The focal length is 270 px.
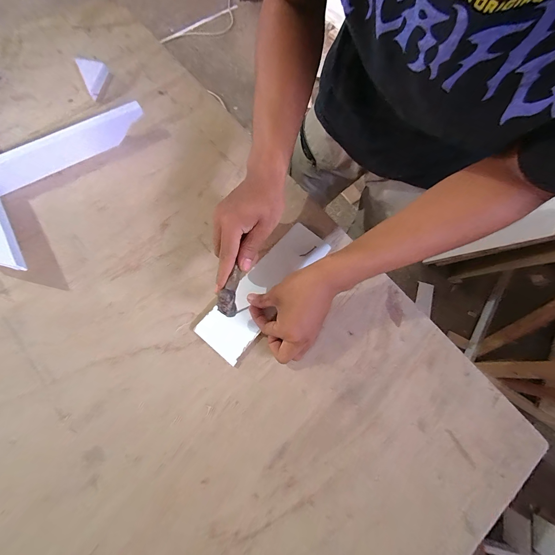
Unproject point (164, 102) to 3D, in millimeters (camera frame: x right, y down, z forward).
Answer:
(-226, -349, 545)

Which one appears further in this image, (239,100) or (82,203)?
(239,100)

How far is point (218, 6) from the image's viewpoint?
1.74m

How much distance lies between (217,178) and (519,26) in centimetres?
40.8

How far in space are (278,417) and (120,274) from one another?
12.56 inches

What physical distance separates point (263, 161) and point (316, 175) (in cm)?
29.0

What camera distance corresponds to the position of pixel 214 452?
35.3 centimetres

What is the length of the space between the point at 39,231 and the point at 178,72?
416mm

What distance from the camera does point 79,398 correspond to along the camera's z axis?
0.37 m

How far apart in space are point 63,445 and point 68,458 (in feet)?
0.06

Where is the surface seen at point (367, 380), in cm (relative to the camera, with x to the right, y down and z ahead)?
(12.9, 14.7, 38.9)

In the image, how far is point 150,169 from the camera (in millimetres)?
496

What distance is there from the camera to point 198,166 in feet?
1.63

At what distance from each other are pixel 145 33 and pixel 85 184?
0.38 meters

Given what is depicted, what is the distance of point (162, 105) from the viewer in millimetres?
541

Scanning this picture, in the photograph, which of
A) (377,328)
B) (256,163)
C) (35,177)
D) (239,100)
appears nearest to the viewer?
(256,163)

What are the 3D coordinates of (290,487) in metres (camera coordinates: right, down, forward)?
(0.016, 0.262, 0.340)

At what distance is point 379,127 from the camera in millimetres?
420

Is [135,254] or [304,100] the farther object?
[135,254]

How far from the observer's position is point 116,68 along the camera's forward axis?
1.842 ft

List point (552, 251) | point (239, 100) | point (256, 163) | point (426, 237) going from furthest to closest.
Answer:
point (239, 100) > point (552, 251) > point (256, 163) > point (426, 237)

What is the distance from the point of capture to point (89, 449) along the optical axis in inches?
13.78

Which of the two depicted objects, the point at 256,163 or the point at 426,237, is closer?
the point at 426,237
